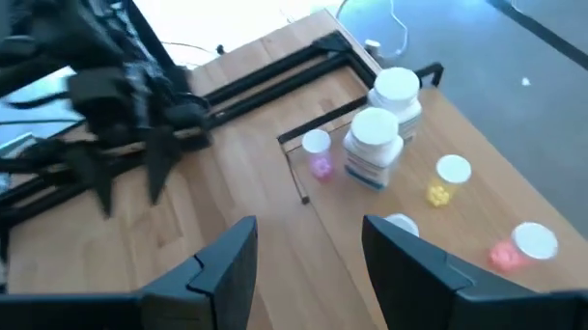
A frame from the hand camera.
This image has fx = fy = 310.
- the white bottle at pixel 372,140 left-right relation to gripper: Right.
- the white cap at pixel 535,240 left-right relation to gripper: Right.
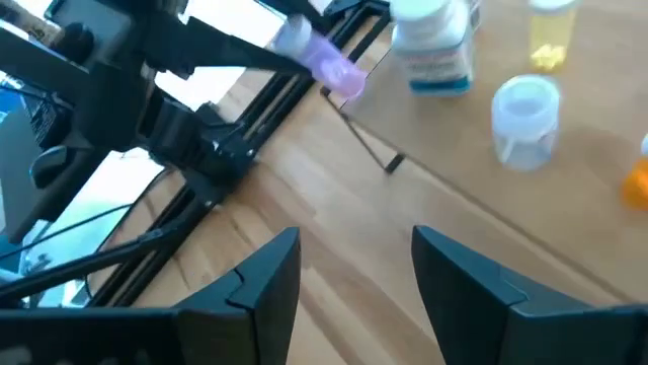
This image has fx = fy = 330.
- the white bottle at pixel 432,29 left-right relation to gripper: Right.
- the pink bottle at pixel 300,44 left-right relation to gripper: Left.
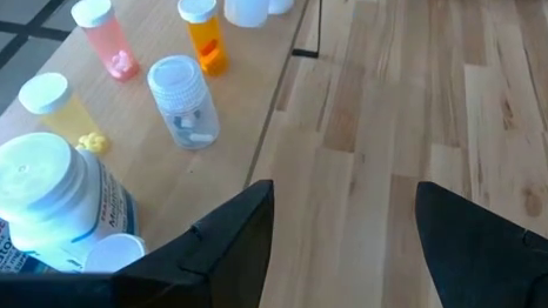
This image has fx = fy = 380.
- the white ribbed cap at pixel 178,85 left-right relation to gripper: Left.
